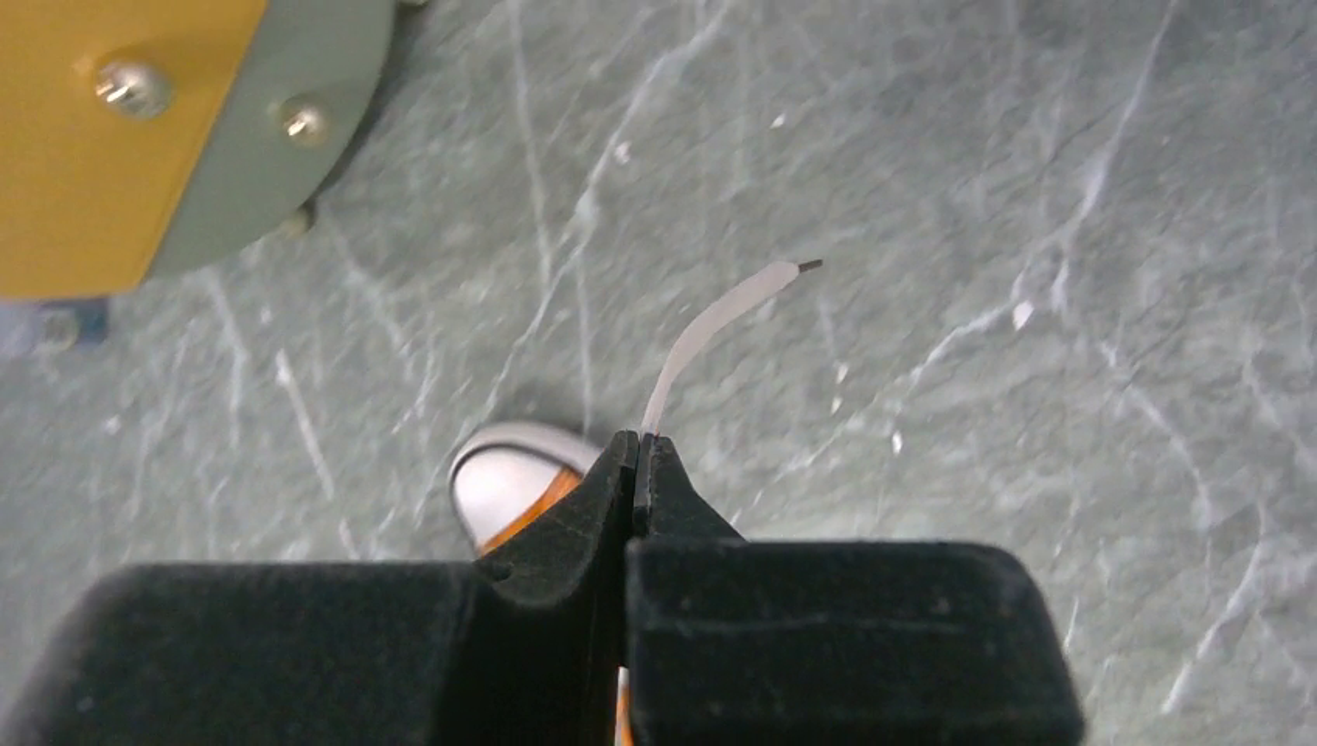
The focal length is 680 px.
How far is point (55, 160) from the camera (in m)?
0.25
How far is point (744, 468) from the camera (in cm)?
33.0
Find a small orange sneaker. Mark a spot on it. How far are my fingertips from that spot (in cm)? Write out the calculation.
Where the fingertips would meet: at (644, 454), depth: about 14.9 cm
Small orange sneaker: at (524, 462), depth: about 32.4 cm
Ahead = object depth - fingertip depth = 32.4 - 14.9 = 17.5 cm
Right of the fingertips: about -6.5 cm
Down from the fingertips: about 2.6 cm
Distance = sqrt(ahead^2 + right^2 + down^2) = sqrt(17.5^2 + (-6.5)^2 + 2.6^2) = 18.8 cm
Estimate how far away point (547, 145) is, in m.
0.34
